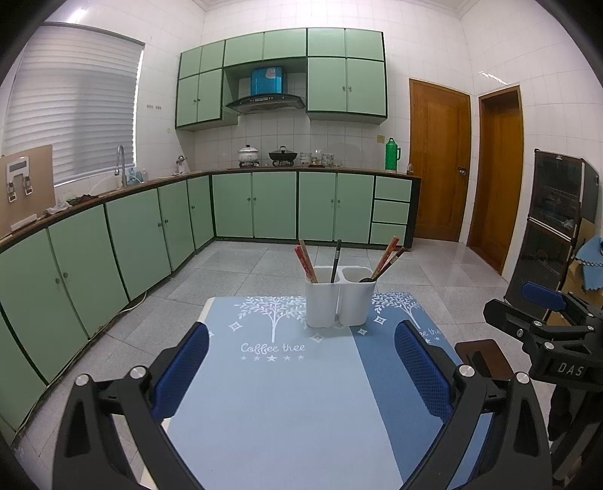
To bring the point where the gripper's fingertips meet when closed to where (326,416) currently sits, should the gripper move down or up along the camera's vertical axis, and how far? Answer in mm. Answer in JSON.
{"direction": "down", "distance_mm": 223}

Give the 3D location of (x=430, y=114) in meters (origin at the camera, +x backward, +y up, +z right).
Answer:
(-2.088, 1.727, 1.566)

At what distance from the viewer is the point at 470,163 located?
7.278 feet

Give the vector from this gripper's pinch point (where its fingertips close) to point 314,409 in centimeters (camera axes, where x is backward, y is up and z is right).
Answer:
(-19.0, -21.7, 2.2)

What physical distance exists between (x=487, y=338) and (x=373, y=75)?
2429mm

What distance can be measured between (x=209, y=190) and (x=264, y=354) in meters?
2.237

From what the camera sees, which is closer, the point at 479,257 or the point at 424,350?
the point at 424,350

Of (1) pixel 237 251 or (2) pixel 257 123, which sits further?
(2) pixel 257 123

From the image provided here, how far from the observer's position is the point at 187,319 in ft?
4.176

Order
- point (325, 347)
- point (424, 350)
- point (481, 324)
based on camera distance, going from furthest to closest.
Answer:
point (481, 324) > point (325, 347) > point (424, 350)

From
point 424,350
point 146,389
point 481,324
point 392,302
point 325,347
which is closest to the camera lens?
point 146,389

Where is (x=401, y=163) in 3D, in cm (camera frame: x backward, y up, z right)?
(-216.9, 99.0, 107.0)

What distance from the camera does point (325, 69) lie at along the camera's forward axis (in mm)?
1721

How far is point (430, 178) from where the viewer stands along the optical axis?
242.0 centimetres

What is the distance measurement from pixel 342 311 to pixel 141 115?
2.528 meters

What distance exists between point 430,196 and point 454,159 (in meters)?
0.623

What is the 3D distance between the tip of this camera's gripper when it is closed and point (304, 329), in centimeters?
40.3

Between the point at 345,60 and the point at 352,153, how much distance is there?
1116 mm

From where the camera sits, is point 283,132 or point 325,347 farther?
point 283,132

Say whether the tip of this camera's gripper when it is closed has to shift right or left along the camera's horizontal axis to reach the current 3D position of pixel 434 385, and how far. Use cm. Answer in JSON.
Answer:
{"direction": "right", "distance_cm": 5.4}

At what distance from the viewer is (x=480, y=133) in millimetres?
1943

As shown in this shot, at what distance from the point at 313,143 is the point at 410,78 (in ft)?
5.068

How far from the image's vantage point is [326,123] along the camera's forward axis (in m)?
2.358

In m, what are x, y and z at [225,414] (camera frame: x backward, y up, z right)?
(-0.299, -0.259, -0.124)

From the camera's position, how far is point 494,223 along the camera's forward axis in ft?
6.685

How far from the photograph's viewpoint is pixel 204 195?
7.192 feet

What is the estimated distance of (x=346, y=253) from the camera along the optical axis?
2.219 m
